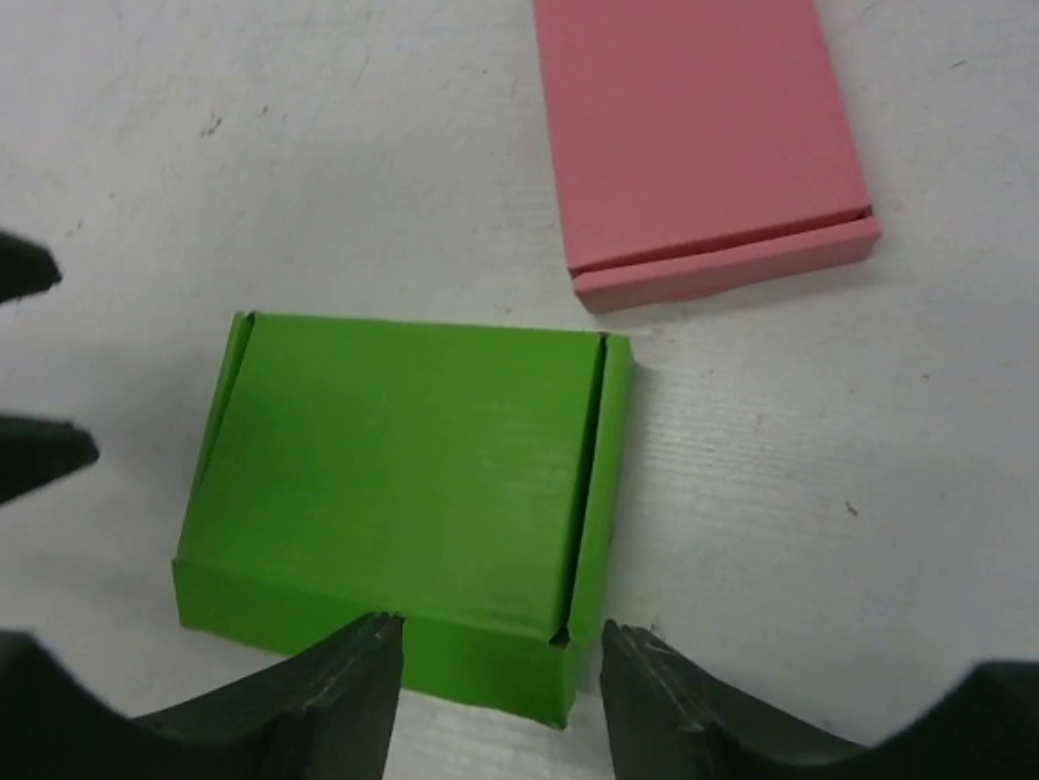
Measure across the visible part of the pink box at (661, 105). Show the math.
Actual size ≈ 7.7 cm
Endpoints: (549, 131), (831, 67)
Apparent size = √((831 - 549)² + (131 - 67)²) = 289 px
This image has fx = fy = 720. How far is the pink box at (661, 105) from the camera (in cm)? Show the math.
Depth = focal length × actual size / apparent size = 720 × 7.7 / 289 = 19.2 cm
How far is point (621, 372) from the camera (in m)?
0.189
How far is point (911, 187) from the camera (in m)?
0.196
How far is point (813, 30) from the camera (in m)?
0.192
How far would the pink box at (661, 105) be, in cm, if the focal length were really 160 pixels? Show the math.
Depth = focal length × actual size / apparent size = 160 × 7.7 / 289 = 4.3 cm
